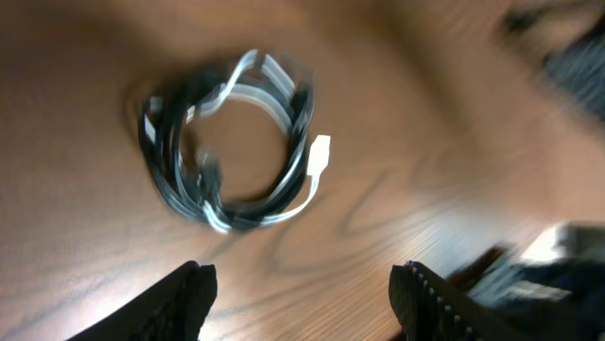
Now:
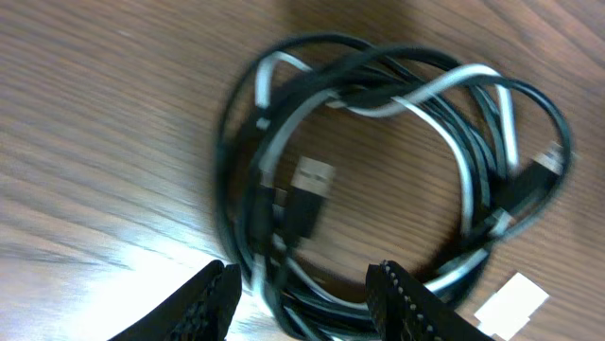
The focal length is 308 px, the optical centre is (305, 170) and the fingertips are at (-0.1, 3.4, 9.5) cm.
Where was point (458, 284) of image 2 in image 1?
[297, 169]
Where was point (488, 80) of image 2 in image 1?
[259, 56]
